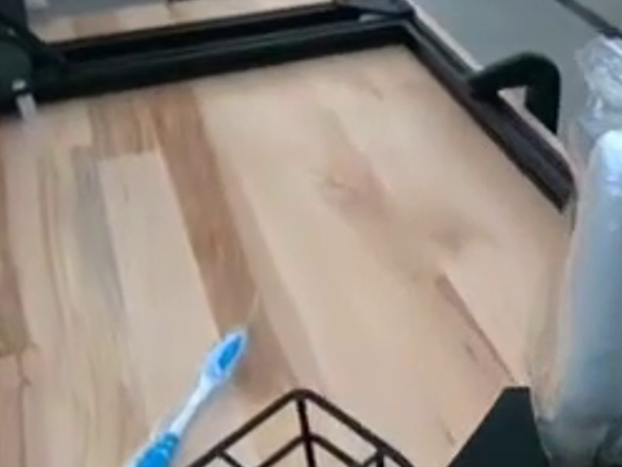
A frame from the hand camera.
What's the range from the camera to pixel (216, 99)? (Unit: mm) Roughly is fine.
682
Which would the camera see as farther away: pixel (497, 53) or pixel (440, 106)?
pixel (497, 53)
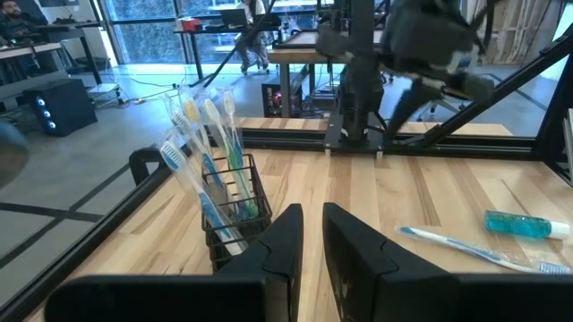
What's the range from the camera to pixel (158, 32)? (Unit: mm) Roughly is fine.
4660
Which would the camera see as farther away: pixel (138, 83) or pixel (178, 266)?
pixel (138, 83)
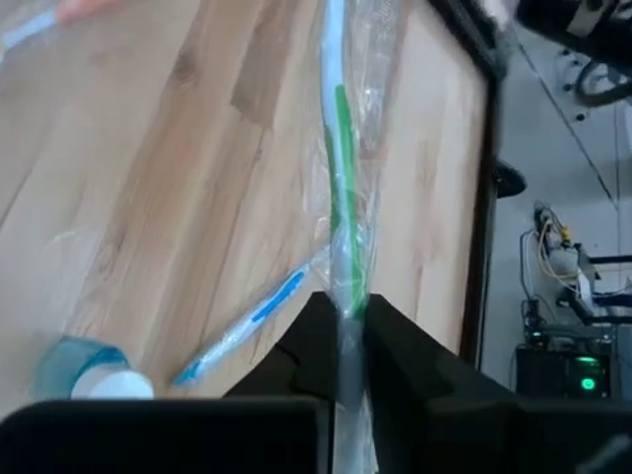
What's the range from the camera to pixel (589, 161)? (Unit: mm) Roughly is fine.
4294
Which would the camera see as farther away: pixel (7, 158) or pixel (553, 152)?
pixel (553, 152)
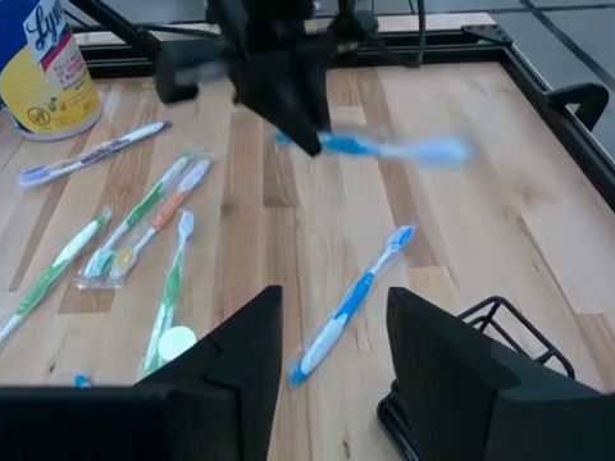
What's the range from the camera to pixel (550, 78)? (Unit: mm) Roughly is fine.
2306
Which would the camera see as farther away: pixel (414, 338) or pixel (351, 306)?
pixel (351, 306)
